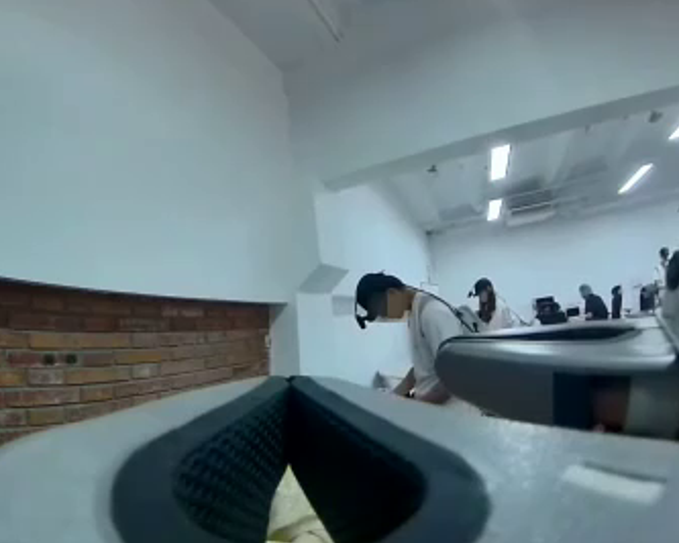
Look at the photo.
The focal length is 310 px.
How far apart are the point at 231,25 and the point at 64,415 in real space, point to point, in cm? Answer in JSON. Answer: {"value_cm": 211.5}
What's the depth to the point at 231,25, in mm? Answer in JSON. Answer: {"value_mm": 1431}
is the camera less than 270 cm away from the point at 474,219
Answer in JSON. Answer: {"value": false}
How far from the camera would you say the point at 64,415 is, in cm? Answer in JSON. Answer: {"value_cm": 70.7}
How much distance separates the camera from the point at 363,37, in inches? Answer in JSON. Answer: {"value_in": 67.3}
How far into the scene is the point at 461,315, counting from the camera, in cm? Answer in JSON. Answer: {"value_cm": 142.1}
